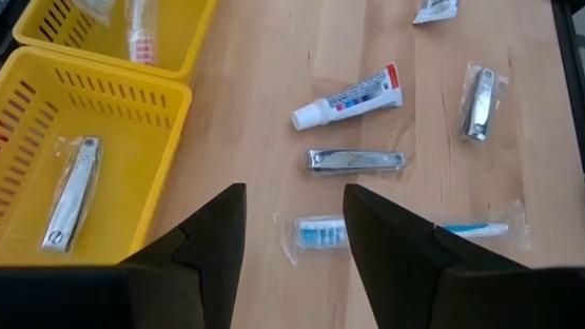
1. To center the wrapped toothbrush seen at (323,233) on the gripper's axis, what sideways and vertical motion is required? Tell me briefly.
The gripper should go 0.028 metres right and 0.082 metres down.
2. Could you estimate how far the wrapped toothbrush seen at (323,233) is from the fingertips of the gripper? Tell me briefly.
Distance is 0.132 metres.
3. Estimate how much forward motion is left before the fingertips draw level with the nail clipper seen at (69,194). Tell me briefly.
0.100 metres more.
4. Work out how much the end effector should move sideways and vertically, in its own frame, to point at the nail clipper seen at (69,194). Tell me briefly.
Move the gripper 0.139 metres left and 0.052 metres down.
